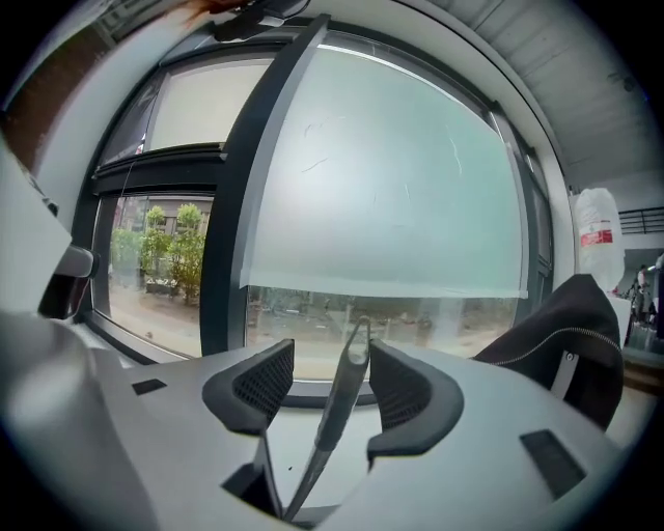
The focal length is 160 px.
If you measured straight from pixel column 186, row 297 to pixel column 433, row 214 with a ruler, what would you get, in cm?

90.3 cm

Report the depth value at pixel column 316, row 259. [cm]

46.2 cm

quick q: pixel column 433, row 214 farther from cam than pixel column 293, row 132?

Yes

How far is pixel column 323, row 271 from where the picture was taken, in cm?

46.5 cm

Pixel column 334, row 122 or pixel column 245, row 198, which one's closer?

Pixel column 245, row 198

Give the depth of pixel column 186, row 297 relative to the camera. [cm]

37.7 cm

